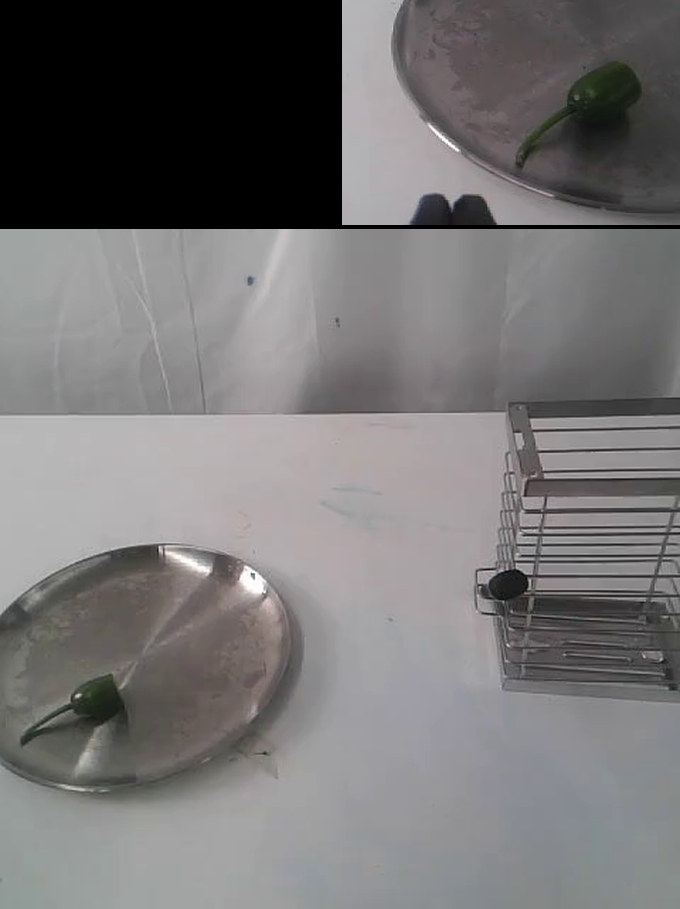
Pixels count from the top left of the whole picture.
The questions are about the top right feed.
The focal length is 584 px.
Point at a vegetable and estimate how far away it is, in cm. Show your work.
Pixel: (606, 88)
Edge pixels: (531, 132), (638, 79)
Size in the image = sqrt((638 - 531)^2 + (132 - 79)^2) = 119 px
Actual size ≈ 6.5 cm
Distance from the camera = focal length * actual size / size in the image = 584 * 6.5 / 119 = 31.9 cm
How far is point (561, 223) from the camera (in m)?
0.270
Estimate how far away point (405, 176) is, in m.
0.292
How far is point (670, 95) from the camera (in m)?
0.328
